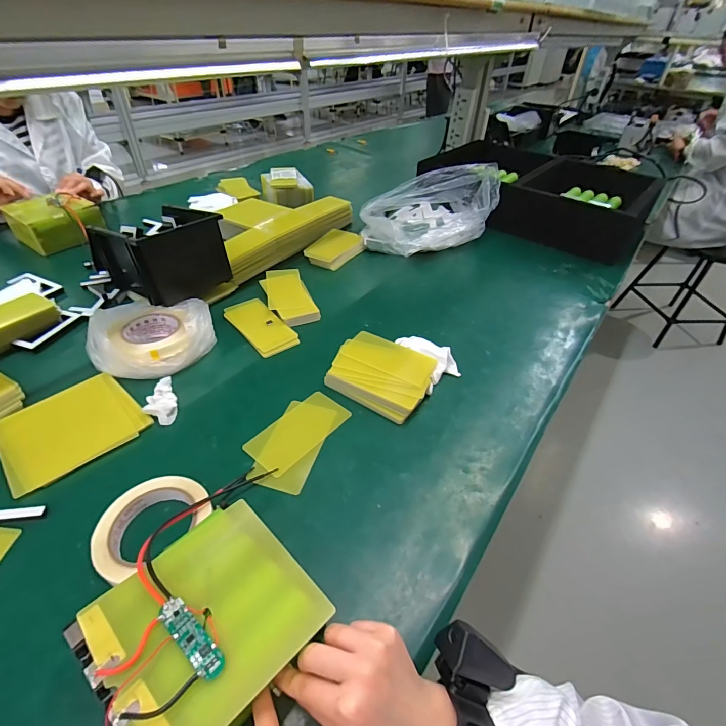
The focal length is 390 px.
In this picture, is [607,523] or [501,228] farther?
[607,523]

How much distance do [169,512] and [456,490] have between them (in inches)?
12.78

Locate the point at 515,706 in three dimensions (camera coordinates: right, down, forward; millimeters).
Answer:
(118, 267, 303)

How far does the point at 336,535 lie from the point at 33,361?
55.4 centimetres

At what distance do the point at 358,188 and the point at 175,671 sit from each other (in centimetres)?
157.5

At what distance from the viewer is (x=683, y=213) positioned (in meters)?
1.42

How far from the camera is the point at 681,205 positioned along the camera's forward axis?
4.612 feet

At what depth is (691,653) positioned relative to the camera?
1154 mm

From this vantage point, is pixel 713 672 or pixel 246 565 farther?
pixel 713 672

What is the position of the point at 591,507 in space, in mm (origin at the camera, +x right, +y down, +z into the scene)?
(780, 494, 1339)

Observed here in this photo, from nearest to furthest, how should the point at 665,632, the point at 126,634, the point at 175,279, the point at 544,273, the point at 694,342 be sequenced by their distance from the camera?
the point at 126,634 < the point at 175,279 < the point at 544,273 < the point at 665,632 < the point at 694,342

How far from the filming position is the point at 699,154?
52.10 inches

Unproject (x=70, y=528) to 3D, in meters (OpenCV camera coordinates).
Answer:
(-0.311, 0.176, 0.412)

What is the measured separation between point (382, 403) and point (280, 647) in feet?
1.04

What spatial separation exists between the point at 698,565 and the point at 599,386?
602 millimetres

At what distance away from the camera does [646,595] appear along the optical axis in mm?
1234

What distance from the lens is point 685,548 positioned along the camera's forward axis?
3.910 feet

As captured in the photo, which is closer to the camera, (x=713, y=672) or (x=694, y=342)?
(x=713, y=672)

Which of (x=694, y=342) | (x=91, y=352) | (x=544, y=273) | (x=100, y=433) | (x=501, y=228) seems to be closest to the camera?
(x=100, y=433)

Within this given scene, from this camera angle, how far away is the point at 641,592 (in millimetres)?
1242

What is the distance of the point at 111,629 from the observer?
284 mm

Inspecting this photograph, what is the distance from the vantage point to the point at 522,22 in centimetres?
94.1

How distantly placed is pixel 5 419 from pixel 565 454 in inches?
60.07
